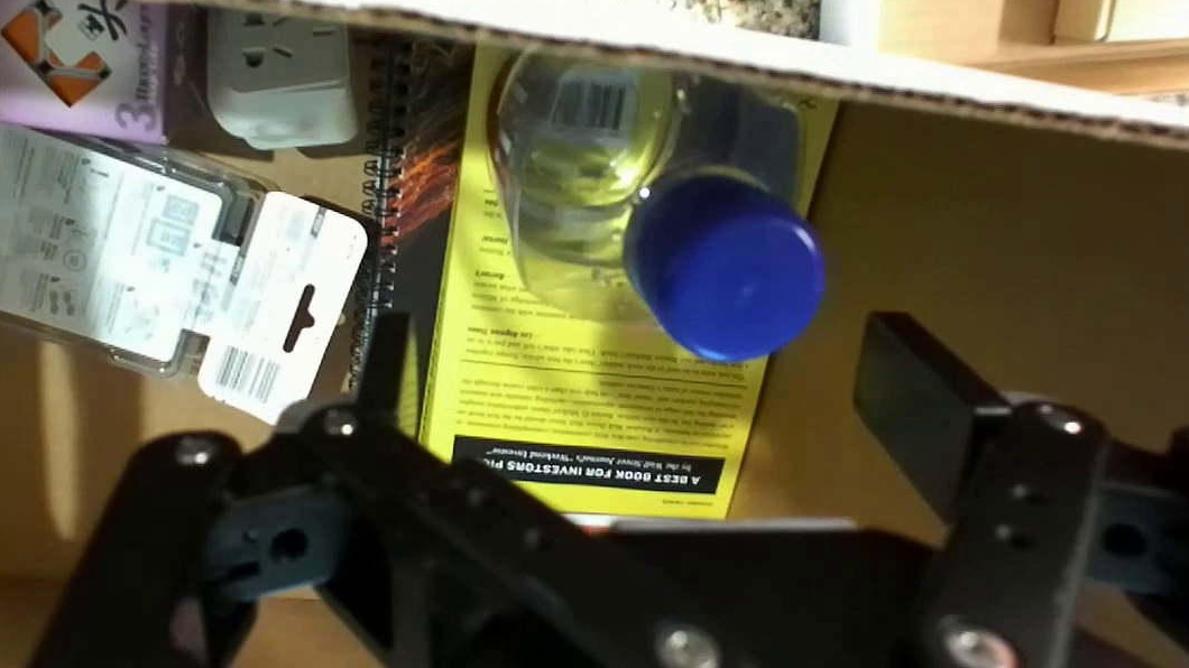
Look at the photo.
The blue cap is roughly 0.04 meters across.
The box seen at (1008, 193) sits 0.22 meters from the camera.
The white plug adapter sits 0.28 meters from the camera.
